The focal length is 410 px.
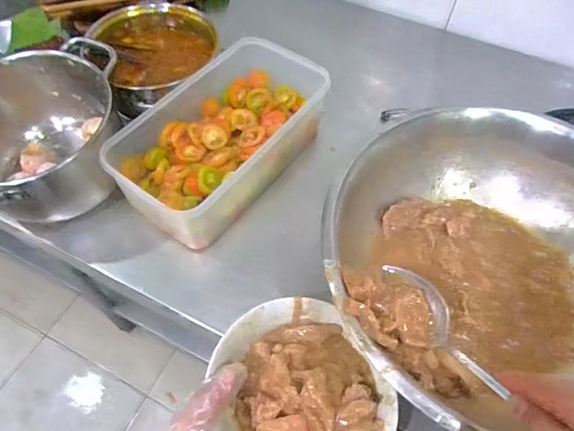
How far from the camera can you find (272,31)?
0.776 m

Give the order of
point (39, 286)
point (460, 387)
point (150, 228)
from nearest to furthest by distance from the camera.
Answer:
point (460, 387), point (150, 228), point (39, 286)

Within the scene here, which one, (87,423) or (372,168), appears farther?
(87,423)

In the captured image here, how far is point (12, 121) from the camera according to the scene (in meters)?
0.572

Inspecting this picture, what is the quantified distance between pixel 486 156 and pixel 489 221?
84 millimetres

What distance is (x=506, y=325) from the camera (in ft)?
1.494

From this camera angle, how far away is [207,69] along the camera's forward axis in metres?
0.571

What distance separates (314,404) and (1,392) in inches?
56.53

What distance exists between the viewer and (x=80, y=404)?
1.361 meters

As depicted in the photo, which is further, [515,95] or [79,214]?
[515,95]

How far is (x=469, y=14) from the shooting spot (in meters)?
0.810

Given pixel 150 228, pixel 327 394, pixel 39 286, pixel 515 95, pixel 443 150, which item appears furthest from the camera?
pixel 39 286

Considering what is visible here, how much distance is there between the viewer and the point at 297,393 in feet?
1.200

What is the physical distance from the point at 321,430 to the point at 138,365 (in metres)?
1.246

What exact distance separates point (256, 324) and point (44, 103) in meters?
0.453

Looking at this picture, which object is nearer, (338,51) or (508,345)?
(508,345)

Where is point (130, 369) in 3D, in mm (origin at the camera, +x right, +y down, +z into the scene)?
(-538, 529, 1428)

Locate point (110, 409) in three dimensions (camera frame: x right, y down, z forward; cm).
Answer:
(-58.4, 64.0, 137.0)

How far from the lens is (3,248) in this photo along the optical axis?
147.0cm

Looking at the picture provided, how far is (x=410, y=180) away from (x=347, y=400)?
0.952ft

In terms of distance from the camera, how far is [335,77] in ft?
2.375

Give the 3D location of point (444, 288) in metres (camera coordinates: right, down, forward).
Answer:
(0.180, 0.084, 0.474)

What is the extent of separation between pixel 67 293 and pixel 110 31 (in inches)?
43.76
